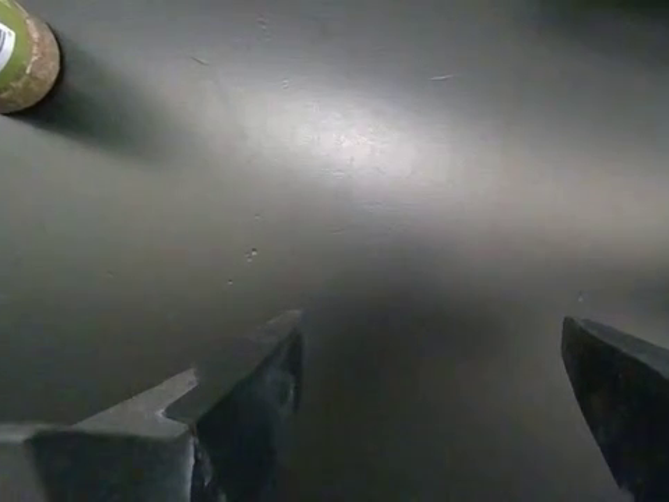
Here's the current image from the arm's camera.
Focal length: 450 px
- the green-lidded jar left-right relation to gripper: left
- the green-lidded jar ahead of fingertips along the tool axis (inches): 3.6
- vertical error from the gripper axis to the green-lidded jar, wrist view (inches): up 2.8
